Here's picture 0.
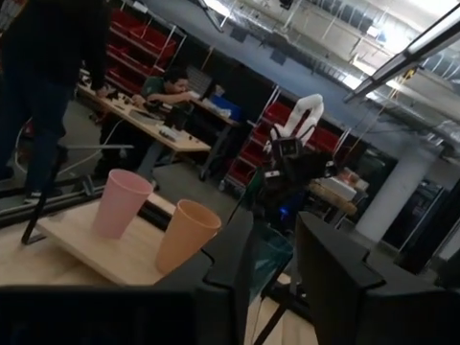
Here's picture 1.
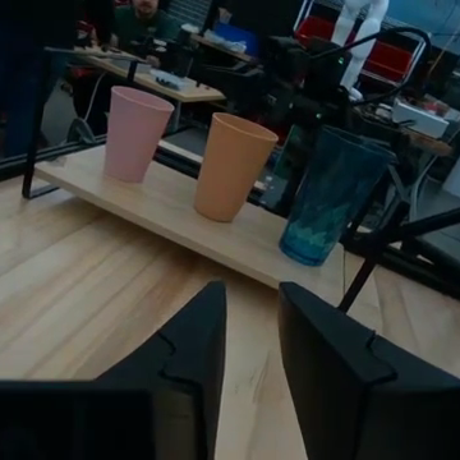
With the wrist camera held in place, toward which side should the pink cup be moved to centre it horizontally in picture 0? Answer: right
